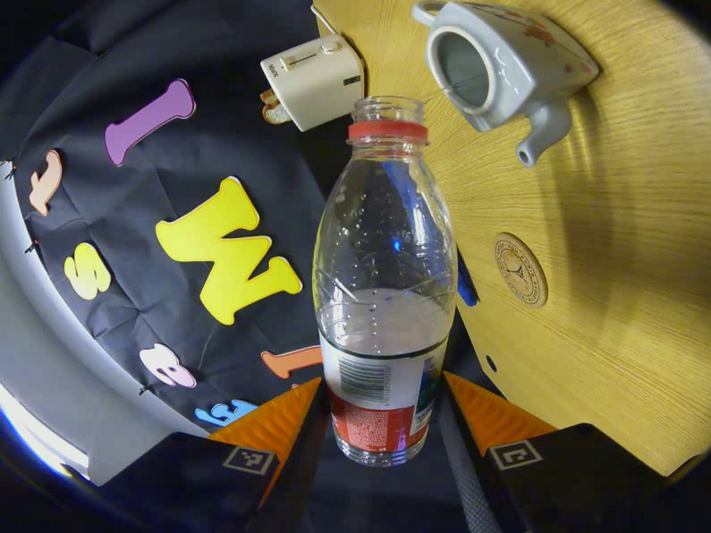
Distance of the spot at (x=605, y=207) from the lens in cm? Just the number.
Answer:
12.4
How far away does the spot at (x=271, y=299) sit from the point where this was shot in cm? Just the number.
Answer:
73.4
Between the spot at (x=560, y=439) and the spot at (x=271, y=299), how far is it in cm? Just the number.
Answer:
73.6
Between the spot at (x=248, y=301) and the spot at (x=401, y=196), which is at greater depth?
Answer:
spot at (x=248, y=301)
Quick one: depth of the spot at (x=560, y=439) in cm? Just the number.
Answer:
5.8
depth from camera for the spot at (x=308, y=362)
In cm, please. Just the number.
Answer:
76.3
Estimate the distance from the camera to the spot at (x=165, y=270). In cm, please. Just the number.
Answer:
72.7
